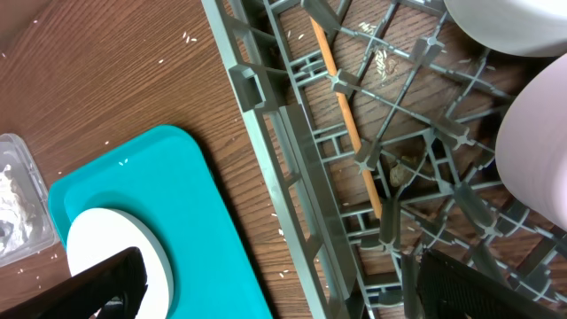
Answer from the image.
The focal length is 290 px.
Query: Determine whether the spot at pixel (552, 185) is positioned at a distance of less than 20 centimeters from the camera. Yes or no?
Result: Yes
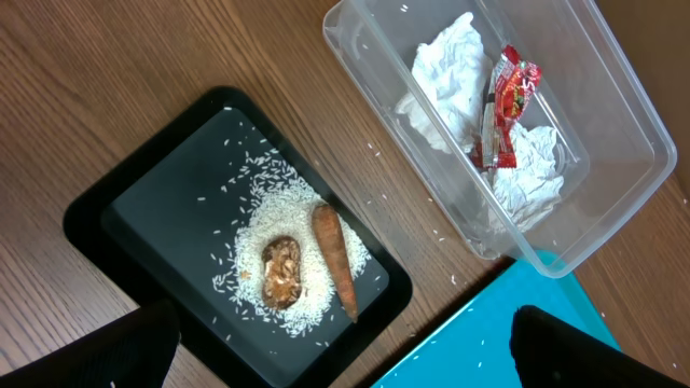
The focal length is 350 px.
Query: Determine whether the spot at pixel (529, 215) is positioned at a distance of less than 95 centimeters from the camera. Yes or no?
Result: Yes
